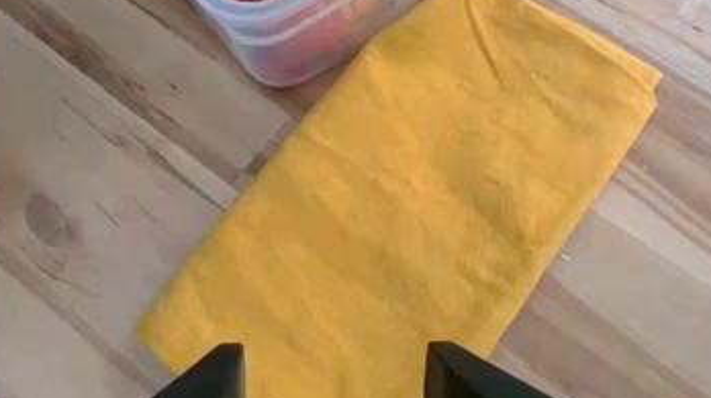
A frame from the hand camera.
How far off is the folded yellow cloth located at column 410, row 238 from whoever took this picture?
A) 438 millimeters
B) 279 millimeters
B

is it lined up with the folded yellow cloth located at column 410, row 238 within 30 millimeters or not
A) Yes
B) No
B

